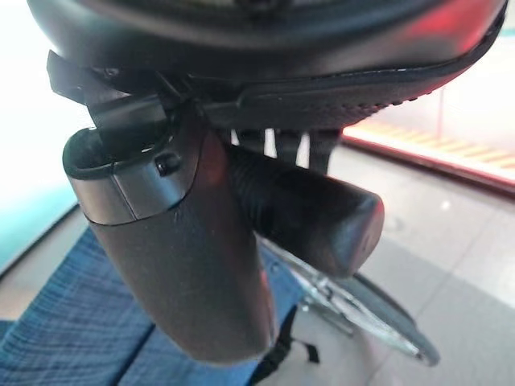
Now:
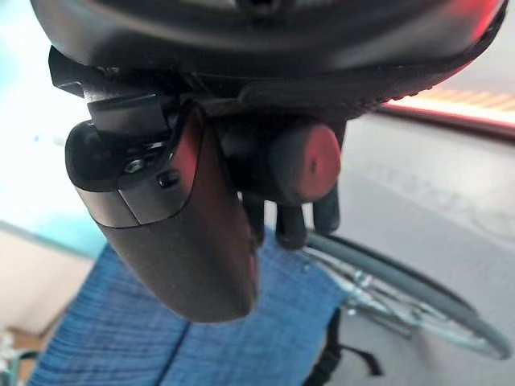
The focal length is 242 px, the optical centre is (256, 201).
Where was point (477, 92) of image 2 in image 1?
[372, 128]
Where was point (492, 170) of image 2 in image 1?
[381, 187]
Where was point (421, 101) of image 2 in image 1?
hidden
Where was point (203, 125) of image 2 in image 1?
on the gripper
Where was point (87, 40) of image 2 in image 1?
on the gripper
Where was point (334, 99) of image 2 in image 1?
on the gripper
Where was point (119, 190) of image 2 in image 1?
on the gripper
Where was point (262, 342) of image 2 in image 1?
hidden
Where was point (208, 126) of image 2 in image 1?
on the gripper
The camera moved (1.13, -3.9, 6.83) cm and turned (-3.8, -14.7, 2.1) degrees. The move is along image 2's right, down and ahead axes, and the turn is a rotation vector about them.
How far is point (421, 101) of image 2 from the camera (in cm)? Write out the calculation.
Same point in image 1: hidden, so can't triangulate
Estimated depth: about 84.1 cm
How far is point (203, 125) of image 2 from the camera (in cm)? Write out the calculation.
Same point in image 1: it moves with the camera, so can't triangulate
Estimated depth: about 6.3 cm
